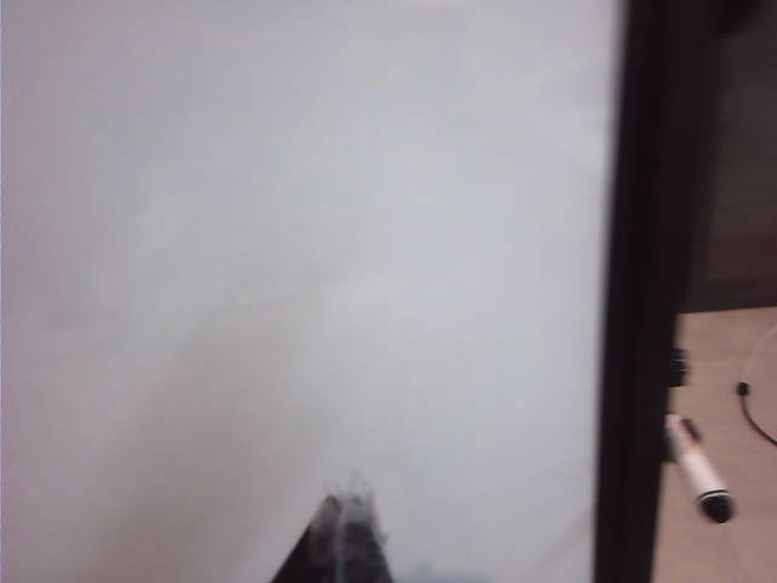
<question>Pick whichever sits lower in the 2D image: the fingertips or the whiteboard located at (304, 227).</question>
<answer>the fingertips</answer>
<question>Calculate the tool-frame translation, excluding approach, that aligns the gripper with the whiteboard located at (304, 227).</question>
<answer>4.5 cm left, then 4.5 cm down</answer>
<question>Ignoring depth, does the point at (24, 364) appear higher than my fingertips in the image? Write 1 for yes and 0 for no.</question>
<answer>1</answer>
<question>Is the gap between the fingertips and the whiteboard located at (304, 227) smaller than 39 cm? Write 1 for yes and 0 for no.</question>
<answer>1</answer>
